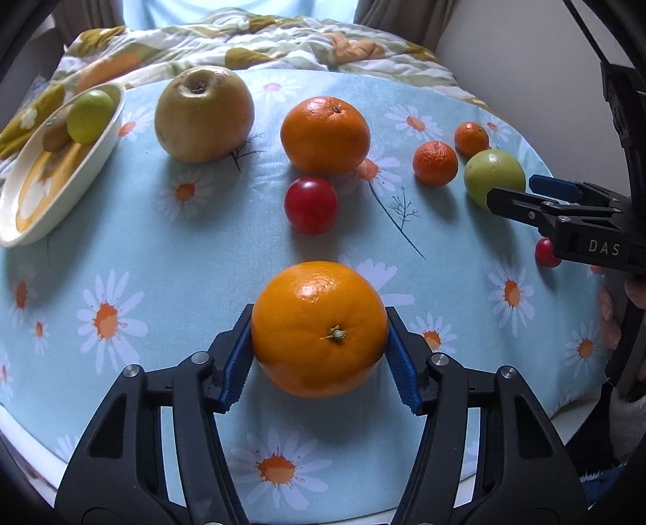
> I'm wondering how far pixel <154, 143> is from the orange at <319, 329>.
1: 14.1cm
2: 19.8cm
2: 19.8cm
> Where along the depth axis is the orange at <319, 329>, counting from the camera?
1: 11.7cm
2: 5.4cm
3: 8.0cm
3: 8.0cm
> What's the front-to-back distance from pixel <369, 421> to pixel <421, 146>, relative to the camera?
1: 0.7cm
2: 6.1cm
3: 1.4cm
4: 2.9cm
2: 6.1cm
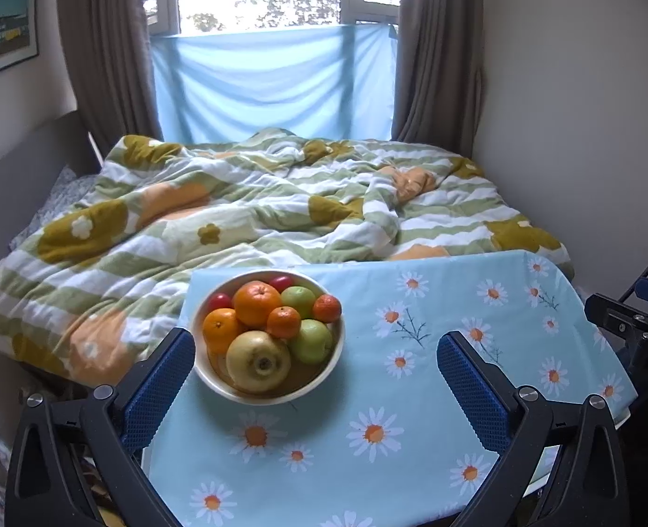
> I'm wondering how far the white bowl at <207, 369> is from the yellow pear at <257, 361>.
1: 8.6cm
2: 17.6cm
1: 8.6cm
> Where along the depth axis is the white bowl at <207, 369>, counting from the camera?
1: 31.3cm
2: 14.5cm
1: 31.3cm
> What's the front-to-back distance from pixel <115, 219> to pixel <171, 41>, relative to the camera?
1: 28.8cm
2: 14.7cm
1: 28.8cm
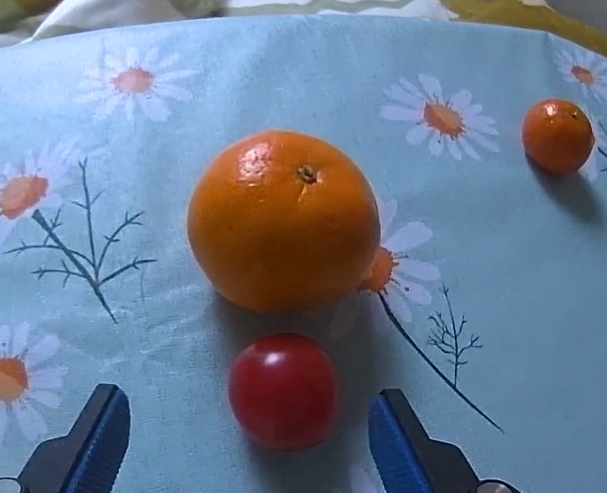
> I'm wondering how far the small mandarin at <559, 137> is from the red tomato at <282, 392>.
1: 17.5cm
2: 24.8cm
1: 17.5cm
> Where along the depth axis is the red tomato at <282, 392>, counting from the camera?
1: 12.4cm
2: 8.1cm
1: 12.4cm
